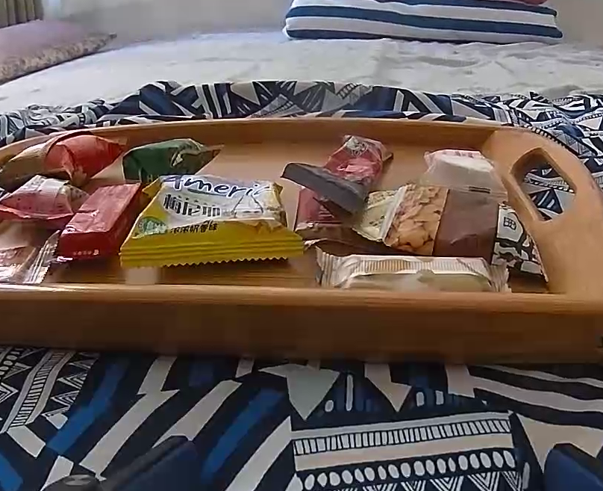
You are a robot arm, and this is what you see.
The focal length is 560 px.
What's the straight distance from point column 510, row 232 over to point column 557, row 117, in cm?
32.5 centimeters.
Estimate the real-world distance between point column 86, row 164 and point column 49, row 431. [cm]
21.5 centimeters.
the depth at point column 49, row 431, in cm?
16.0 centimeters.
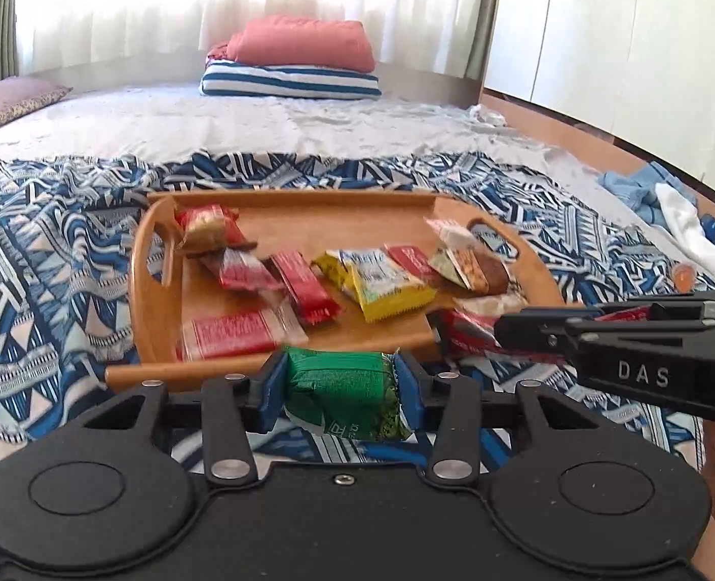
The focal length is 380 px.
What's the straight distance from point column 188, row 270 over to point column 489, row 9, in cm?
187.5 centimeters.
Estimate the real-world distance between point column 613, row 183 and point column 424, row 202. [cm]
63.9 centimeters.
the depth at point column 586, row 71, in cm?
94.8 centimeters.
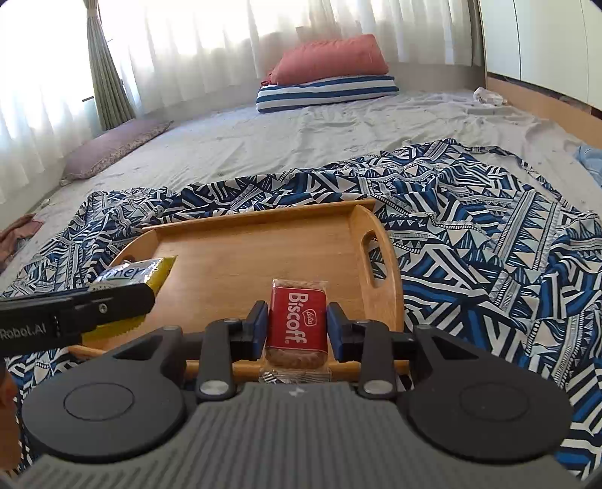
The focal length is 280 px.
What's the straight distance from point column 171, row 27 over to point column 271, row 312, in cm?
182.8 centimeters.
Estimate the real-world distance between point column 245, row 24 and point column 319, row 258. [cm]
153.2 centimeters.
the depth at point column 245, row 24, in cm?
120.4 centimeters.
